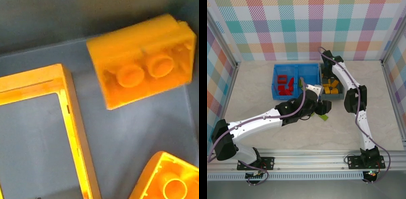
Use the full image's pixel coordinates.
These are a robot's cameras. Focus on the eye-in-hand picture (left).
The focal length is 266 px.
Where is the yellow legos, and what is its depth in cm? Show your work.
Location: (141, 62)
Edge pixels: (136, 25), (158, 93)
Size in pixels = sqrt((158 - 136)**2 + (93 - 25)**2) = 71 px
True size ~ 3.6 cm
Depth = focal length * true size / size in pixels = 266 * 3.6 / 71 = 13.5 cm
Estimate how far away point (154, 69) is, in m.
0.129
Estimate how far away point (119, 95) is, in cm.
13.6
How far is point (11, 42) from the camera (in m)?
0.128
